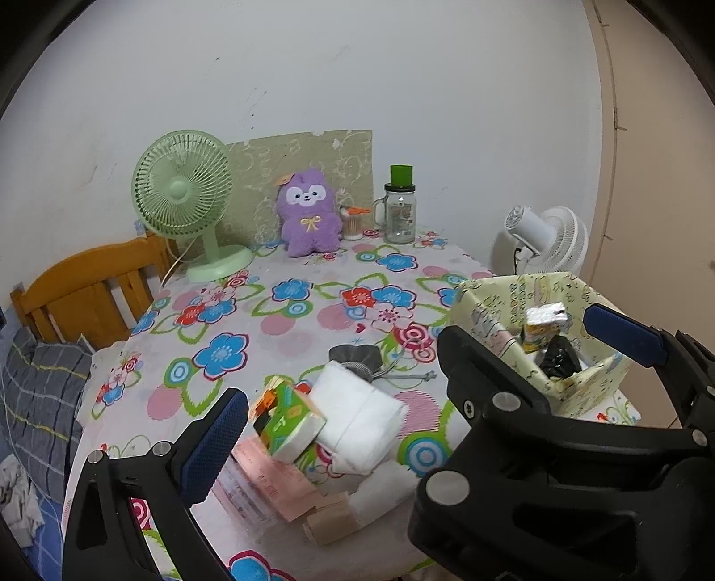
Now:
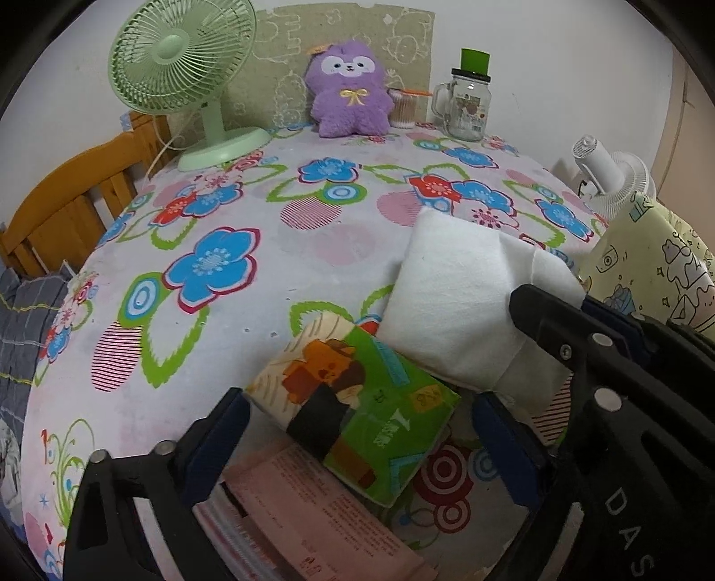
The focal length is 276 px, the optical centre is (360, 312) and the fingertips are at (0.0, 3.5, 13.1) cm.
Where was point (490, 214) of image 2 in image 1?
[392, 311]
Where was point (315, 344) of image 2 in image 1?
[267, 391]
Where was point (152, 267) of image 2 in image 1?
[183, 354]
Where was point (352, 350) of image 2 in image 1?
[276, 393]
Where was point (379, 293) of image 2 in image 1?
[310, 370]
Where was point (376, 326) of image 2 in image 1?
[305, 386]
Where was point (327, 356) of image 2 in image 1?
[270, 396]
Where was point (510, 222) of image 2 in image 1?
[406, 315]
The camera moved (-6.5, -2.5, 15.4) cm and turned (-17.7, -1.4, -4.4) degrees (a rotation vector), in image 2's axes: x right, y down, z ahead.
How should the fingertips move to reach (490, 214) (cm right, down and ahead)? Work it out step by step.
Match in image 1: (392, 311)
Lens distortion: too large to triangulate
Estimated depth: about 23.9 cm
Right of the camera: about 12.9 cm
Down from the camera: about -9.7 cm
Offset = (right, down, depth) - fingertips = (12.9, -9.7, 23.9) - (0.0, 3.5, 13.1) = (12.9, -13.2, 10.8) cm
Between the fingers? no
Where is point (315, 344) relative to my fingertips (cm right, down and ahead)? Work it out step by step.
Match in image 1: (267, 391)
Lens distortion: too large to triangulate
Estimated depth: about 11.5 cm
Right of the camera = (x - centre x) * depth / focal length = (315 - 360) * 11.5 / 276 = -1.9 cm
Down from the camera = (y - centre y) * depth / focal length = (344 - 312) * 11.5 / 276 = 1.3 cm
Offset = (right, down, depth) - fingertips = (-1.9, 1.3, 11.5) - (0.0, 3.5, 13.1) = (-1.9, -2.2, -1.6) cm
Between the fingers? no
